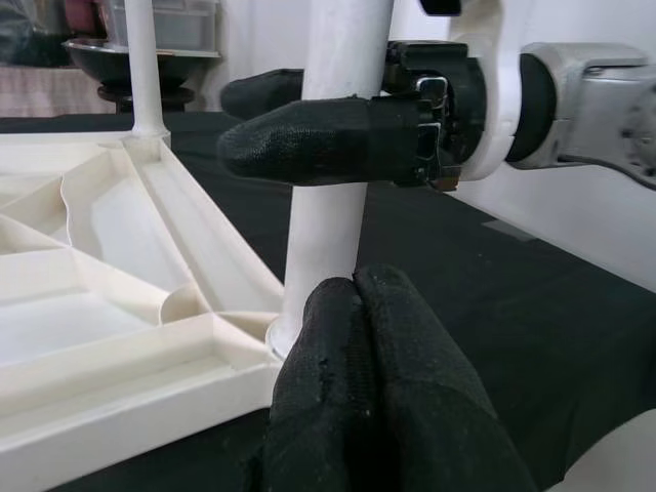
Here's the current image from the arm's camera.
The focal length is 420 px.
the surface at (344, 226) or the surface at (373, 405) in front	surface at (373, 405)
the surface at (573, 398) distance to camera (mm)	274
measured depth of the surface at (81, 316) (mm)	256
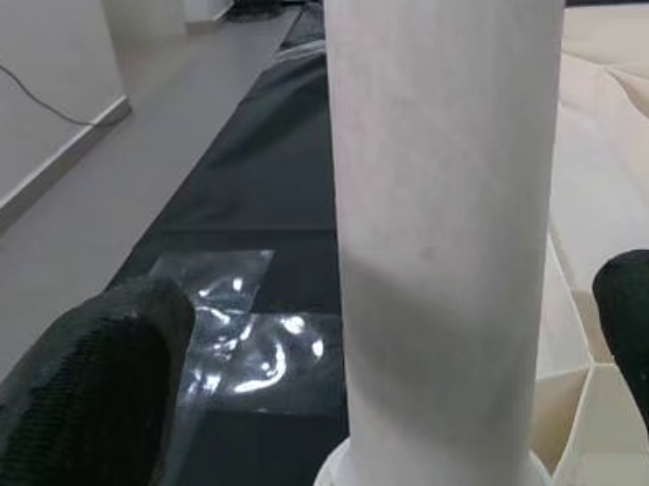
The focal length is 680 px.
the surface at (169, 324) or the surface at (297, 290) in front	surface at (169, 324)
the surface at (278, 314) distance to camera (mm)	270
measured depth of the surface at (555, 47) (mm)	91
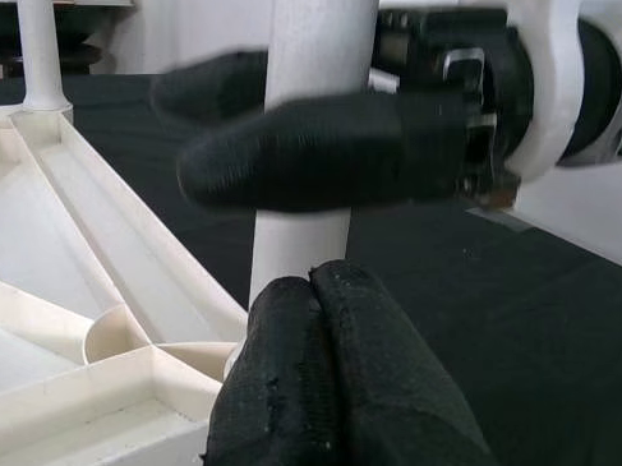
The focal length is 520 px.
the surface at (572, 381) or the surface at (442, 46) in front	surface at (442, 46)
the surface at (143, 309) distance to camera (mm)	282
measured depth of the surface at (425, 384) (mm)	63
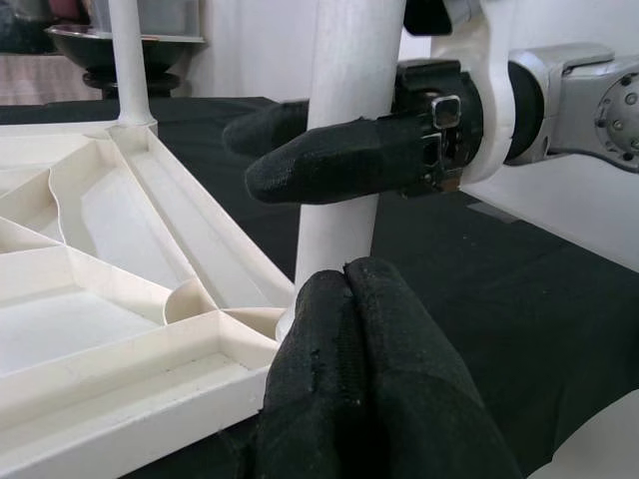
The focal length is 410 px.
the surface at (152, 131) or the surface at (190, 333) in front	surface at (190, 333)
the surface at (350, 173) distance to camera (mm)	136
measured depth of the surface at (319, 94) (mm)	154
